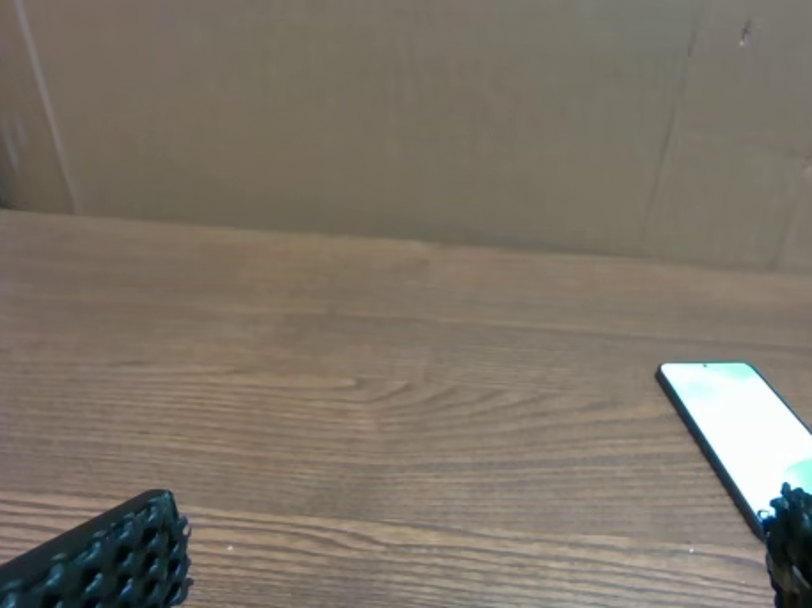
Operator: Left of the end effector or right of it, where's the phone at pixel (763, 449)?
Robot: right
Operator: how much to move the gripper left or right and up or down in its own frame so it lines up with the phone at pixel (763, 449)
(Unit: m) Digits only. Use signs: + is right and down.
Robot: 0.184, 0.153
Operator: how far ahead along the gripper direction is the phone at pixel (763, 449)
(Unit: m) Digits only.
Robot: 0.210
